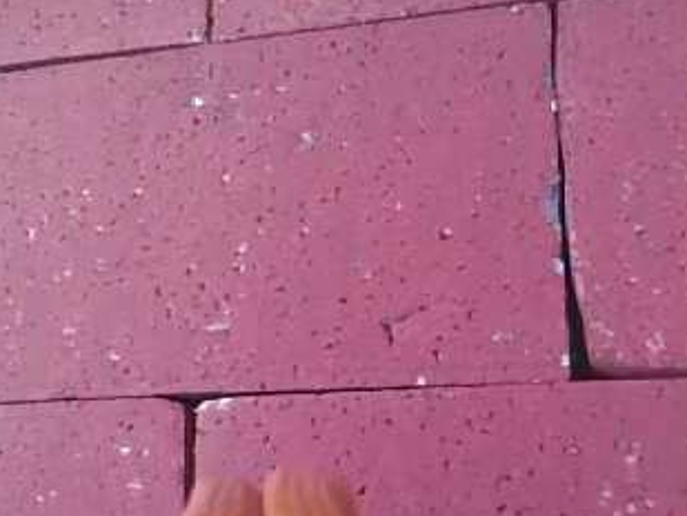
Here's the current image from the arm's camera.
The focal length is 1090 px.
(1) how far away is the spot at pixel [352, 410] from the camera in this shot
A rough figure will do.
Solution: 13 in
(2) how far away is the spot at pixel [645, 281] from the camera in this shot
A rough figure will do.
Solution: 12 in
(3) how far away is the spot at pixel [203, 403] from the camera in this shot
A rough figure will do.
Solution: 13 in
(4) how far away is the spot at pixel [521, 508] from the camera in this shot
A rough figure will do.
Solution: 12 in
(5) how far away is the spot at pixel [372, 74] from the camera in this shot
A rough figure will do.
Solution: 14 in
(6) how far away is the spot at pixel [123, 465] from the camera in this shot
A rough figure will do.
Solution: 13 in
